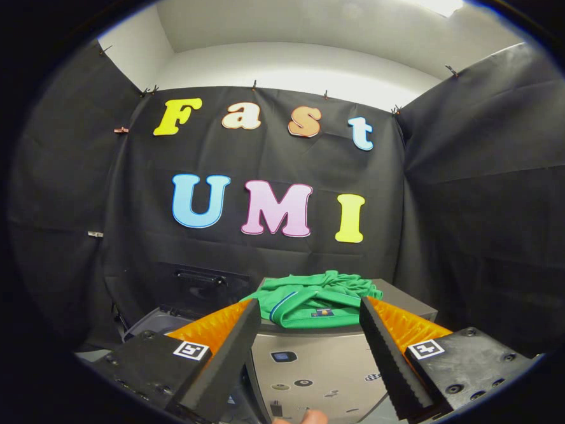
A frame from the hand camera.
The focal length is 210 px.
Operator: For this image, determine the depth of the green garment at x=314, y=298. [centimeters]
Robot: 36.4 centimetres
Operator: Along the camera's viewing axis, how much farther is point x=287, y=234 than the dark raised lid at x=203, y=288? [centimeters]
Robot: 45.0 centimetres
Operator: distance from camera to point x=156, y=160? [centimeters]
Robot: 101.1 centimetres
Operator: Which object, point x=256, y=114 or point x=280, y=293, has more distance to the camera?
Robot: point x=256, y=114
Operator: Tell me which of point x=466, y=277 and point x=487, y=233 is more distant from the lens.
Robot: point x=466, y=277
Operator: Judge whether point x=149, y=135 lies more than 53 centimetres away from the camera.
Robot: yes
